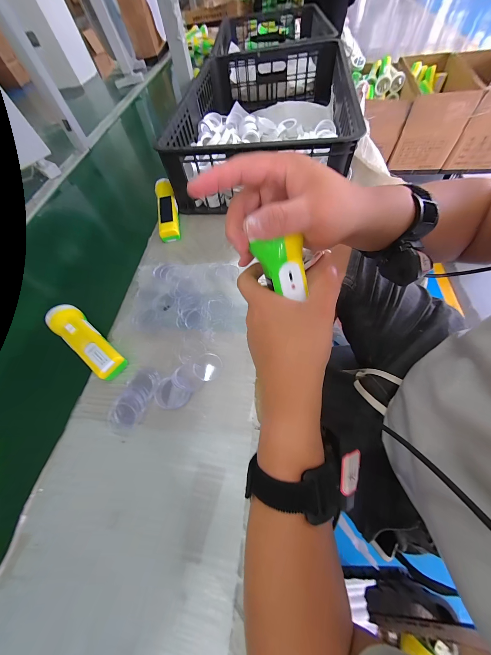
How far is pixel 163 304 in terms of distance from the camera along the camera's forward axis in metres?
0.407

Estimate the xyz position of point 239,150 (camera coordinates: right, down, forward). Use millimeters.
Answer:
(-10, -323, 401)

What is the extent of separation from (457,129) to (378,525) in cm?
122.4

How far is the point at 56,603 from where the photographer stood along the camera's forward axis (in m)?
0.224

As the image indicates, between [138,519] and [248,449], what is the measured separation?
0.146 meters

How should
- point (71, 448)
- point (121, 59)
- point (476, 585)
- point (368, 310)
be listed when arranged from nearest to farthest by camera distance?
point (476, 585)
point (71, 448)
point (368, 310)
point (121, 59)

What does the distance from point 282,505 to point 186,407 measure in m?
0.193

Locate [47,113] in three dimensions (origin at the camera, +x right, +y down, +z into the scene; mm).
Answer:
(-633, -683, 704)

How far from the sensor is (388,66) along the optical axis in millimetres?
805

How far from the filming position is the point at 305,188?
15.7cm

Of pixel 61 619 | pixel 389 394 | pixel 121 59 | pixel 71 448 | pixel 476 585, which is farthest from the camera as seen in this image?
pixel 121 59

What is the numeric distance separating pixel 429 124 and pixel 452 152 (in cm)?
16.0

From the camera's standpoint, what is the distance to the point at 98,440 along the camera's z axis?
30.2 cm

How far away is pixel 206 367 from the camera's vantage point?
1.112 ft

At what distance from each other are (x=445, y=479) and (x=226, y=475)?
8.46 inches

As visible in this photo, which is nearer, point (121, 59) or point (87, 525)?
point (87, 525)

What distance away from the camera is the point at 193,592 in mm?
224

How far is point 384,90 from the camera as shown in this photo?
0.836 metres

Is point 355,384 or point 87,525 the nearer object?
point 87,525

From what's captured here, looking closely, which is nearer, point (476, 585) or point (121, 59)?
point (476, 585)

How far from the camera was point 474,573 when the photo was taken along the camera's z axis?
0.460ft

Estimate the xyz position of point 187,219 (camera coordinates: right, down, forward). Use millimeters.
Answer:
(-139, -260, 529)

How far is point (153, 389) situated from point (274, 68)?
1027mm
